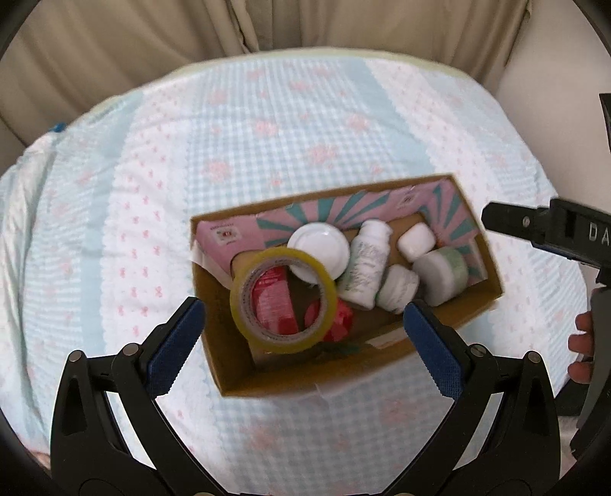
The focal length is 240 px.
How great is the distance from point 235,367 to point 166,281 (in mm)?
171

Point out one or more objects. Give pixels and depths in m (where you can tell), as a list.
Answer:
- white bottle (366, 263): 0.267 m
- blue-and-pink checked cloth (114, 210): 0.329 m
- red cap (341, 316): 0.246 m
- yellow tape roll (284, 301): 0.252 m
- white round lid (319, 251)

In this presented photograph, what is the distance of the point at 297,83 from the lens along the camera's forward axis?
0.45 metres

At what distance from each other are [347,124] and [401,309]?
336mm

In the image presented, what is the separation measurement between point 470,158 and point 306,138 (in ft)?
1.16

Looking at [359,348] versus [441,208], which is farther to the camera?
[441,208]

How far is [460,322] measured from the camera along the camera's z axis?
19.2 centimetres

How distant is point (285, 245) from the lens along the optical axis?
30.0 cm

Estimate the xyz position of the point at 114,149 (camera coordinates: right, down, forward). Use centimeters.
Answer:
(-44.1, -20.5, 38.1)

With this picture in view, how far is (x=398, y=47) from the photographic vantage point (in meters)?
0.53

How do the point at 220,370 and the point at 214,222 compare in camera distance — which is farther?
the point at 214,222

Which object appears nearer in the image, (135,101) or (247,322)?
(247,322)

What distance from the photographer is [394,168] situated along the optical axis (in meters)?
0.37

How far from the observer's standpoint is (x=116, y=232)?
315 mm

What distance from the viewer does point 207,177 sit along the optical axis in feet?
1.16

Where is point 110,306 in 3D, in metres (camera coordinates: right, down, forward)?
(-0.313, 0.111, 0.269)

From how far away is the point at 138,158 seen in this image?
0.37 metres

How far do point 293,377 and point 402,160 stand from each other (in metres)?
0.38
